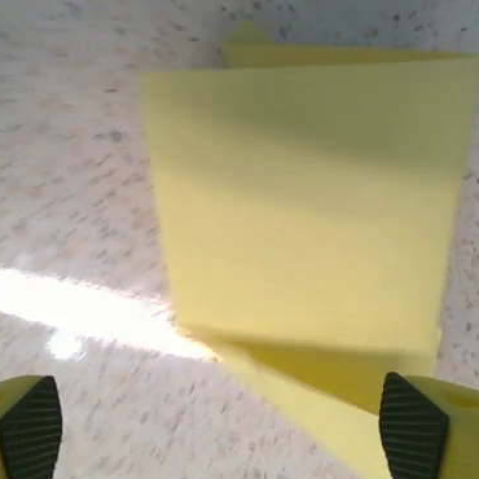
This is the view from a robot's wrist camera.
the paper at (316, 220) forward separation from the fingertips along the gripper's axis: 8 cm
side shift to align with the paper at (316, 220): 3 cm to the right
